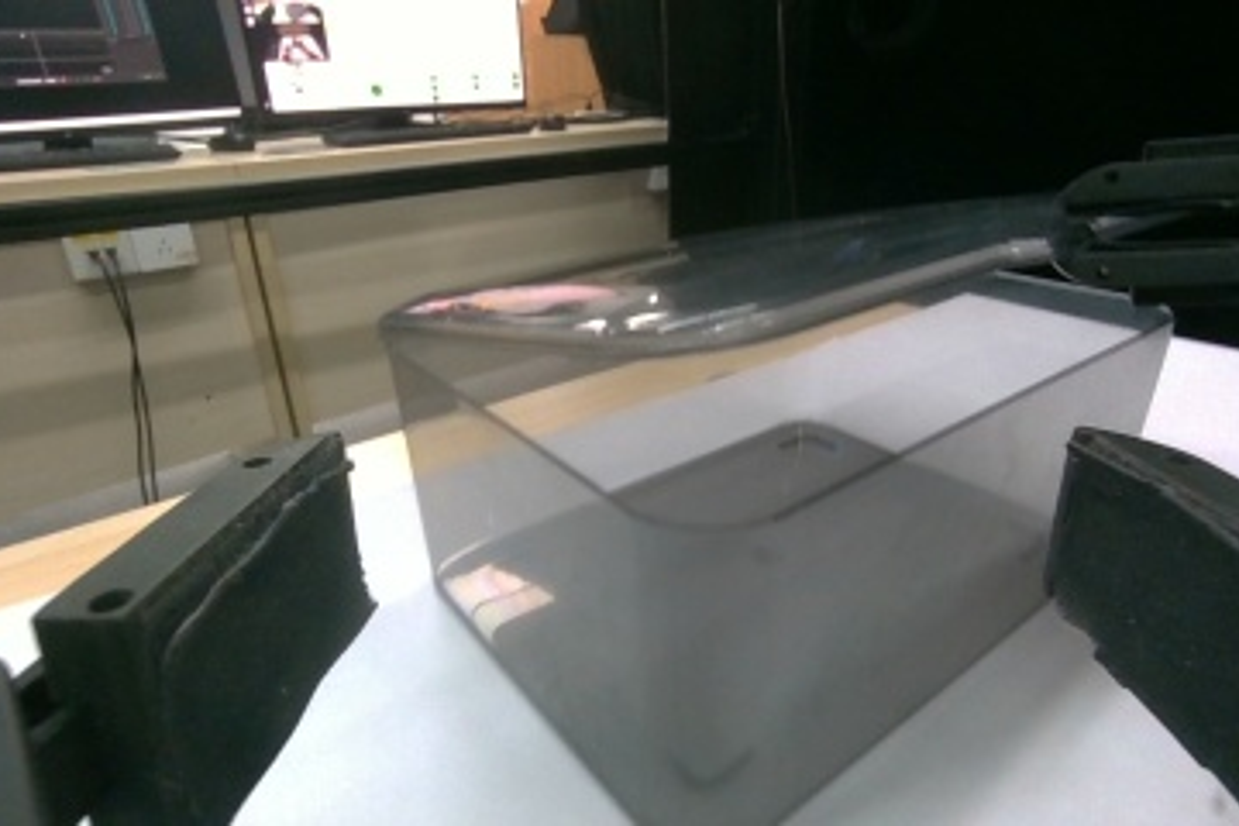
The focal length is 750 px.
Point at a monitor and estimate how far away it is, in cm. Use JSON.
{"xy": [349, 60], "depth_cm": 154.4}
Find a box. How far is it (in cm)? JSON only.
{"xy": [741, 425], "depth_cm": 39.8}
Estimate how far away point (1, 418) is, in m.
1.117
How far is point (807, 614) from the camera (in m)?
0.165
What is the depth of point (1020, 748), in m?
0.212
